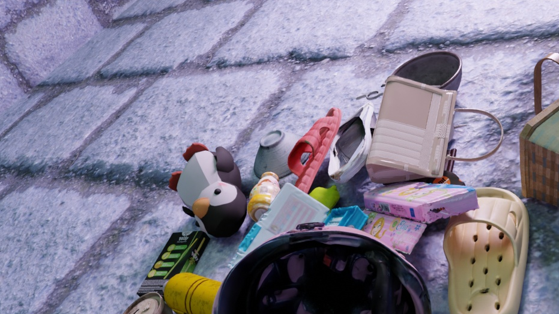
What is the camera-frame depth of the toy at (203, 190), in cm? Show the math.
Opposite edges: (217, 146), (217, 237)
True size across the view: about 17.6 cm
Size in the image = 237 - 146 = 91 px
Focal length: about 550 px
Depth = focal length * true size / size in the image = 550 * 17.6 / 91 = 106.4 cm
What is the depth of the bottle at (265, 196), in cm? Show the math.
Opposite edges: (276, 174), (249, 216)
True size across the view: about 9.4 cm
Size in the image = sqrt((276 - 249)^2 + (216 - 174)^2) = 50 px
Depth = focal length * true size / size in the image = 550 * 9.4 / 50 = 103.4 cm
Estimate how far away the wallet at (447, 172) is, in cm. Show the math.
Opposite edges: (409, 179), (465, 184)
True size across the view: about 9.6 cm
Size in the image = sqrt((465 - 409)^2 + (184 - 179)^2) = 56 px
Depth = focal length * true size / size in the image = 550 * 9.6 / 56 = 94.3 cm
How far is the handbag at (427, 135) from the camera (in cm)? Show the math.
Opposite edges: (374, 128), (503, 129)
True size across the view: about 20.7 cm
Size in the image = sqrt((503 - 374)^2 + (129 - 128)^2) = 129 px
Depth = focal length * true size / size in the image = 550 * 20.7 / 129 = 88.3 cm
